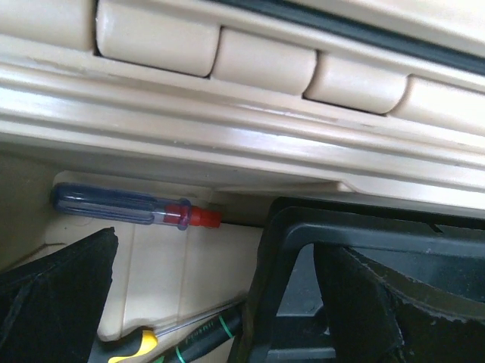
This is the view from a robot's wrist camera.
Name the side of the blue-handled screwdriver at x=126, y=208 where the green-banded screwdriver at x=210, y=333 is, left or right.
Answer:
Right.
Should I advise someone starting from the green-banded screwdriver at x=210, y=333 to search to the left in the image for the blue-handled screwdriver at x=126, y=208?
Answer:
Yes.
